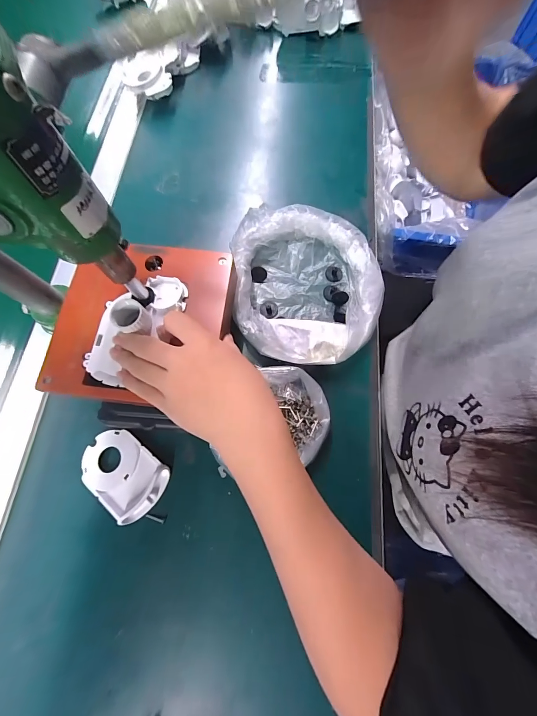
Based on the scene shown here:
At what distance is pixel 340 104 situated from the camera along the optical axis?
445mm

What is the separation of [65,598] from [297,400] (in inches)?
10.51

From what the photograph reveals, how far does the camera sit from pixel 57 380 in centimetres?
28.1

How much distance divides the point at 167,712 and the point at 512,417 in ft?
1.144

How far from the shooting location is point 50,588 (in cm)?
31.3

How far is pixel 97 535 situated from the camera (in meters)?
0.317

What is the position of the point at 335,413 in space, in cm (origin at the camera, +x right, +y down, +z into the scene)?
(7.0, 5.4, 34.4)

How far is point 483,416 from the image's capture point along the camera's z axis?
222 mm

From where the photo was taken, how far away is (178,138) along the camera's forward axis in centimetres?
41.9

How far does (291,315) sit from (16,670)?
0.391 m

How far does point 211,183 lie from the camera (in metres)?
0.406

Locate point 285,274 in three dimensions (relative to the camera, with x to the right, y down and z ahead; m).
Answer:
(0.021, -0.105, 0.375)

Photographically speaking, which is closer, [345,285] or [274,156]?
[345,285]

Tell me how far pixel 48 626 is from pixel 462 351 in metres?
0.418

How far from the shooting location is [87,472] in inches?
12.74

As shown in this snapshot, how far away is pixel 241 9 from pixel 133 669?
825 millimetres

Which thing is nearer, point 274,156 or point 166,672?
point 166,672

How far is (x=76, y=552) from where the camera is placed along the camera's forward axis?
0.317 m

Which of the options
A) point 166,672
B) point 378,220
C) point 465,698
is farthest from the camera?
point 378,220

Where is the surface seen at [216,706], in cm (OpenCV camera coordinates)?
(-4.2, 27.7, 29.6)

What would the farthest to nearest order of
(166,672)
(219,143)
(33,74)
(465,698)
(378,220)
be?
(378,220) → (219,143) → (166,672) → (465,698) → (33,74)

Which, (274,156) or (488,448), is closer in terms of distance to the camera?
(488,448)

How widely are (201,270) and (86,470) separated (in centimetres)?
22.3
